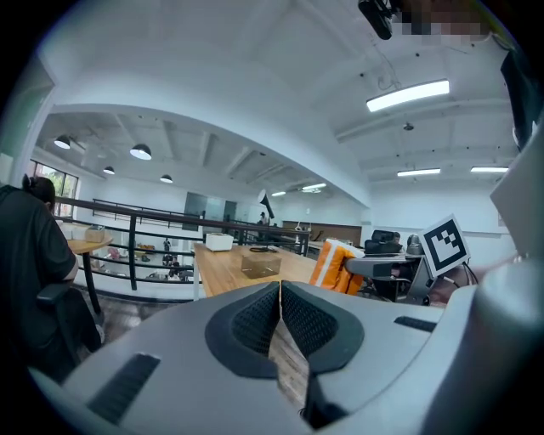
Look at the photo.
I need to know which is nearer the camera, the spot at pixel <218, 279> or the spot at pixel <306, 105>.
The spot at pixel <218, 279> is closer to the camera.
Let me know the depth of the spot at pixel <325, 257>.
0.22 meters or so.
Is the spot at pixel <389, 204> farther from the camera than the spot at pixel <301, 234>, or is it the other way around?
The spot at pixel <389, 204> is farther.
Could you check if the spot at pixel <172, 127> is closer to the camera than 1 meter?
No
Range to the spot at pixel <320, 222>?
5.66 meters, roughly.
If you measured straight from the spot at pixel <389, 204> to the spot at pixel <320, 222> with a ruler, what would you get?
2.89 meters
